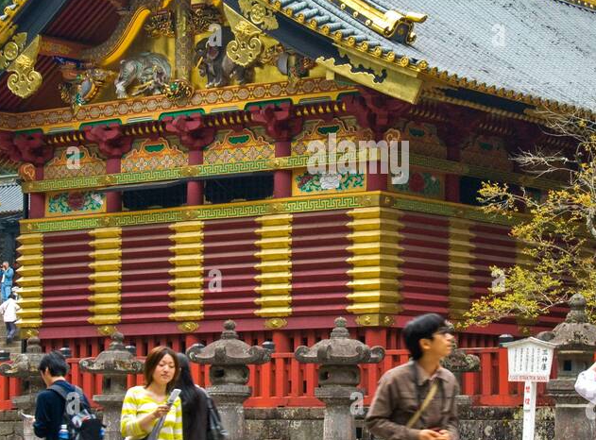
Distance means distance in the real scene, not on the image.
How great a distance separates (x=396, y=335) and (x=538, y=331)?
351cm

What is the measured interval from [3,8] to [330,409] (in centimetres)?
2931

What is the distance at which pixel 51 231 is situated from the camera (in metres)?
29.1

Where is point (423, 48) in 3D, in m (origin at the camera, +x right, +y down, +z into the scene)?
(1.83, -2.50, 24.99)

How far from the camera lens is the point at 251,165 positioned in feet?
86.8

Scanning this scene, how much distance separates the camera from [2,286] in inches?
1576

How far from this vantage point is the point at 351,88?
2461cm

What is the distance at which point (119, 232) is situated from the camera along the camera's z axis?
28.2 m

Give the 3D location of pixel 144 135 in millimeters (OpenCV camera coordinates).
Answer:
(-2492, -1370, 27967)

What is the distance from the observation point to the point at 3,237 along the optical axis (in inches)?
2116

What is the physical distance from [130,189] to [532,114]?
6.85 metres

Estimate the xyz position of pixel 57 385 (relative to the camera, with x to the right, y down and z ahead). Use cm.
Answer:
(-187, 129, 1346)

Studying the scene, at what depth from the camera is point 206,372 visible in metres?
24.9

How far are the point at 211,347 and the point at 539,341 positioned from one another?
17.6 feet

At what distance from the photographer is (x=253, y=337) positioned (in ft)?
87.7

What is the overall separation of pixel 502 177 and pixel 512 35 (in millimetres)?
3418

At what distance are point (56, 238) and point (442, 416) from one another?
19.1 meters

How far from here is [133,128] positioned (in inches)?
1096
